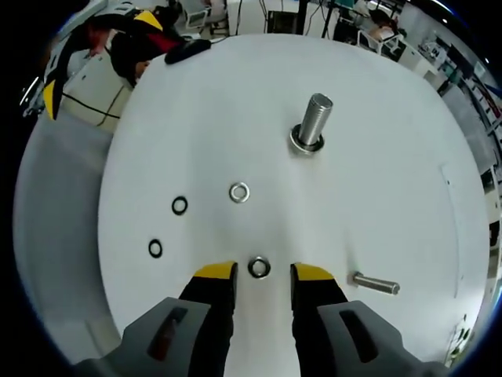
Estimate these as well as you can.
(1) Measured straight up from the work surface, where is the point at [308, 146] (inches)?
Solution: 0.6 in
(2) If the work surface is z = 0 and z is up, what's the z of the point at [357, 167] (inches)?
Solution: 0.0 in
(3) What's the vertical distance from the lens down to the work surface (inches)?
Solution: 5.8 in
